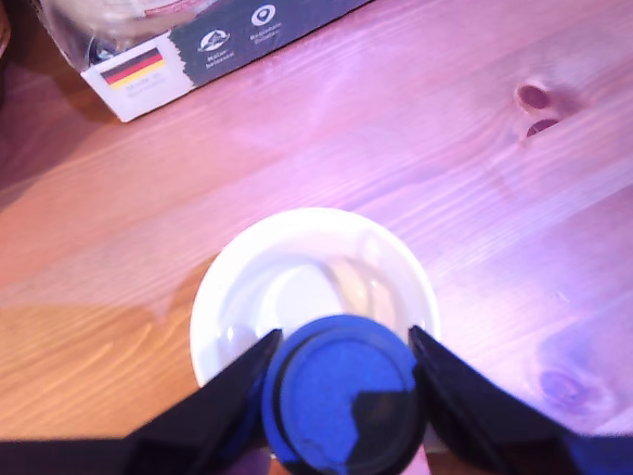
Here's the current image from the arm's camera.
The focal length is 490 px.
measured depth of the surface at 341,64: 10 inches
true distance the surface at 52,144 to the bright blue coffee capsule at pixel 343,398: 9 inches
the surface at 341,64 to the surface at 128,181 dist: 5 inches
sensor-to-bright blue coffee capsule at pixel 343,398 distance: 4 inches
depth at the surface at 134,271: 10 inches
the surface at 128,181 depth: 10 inches
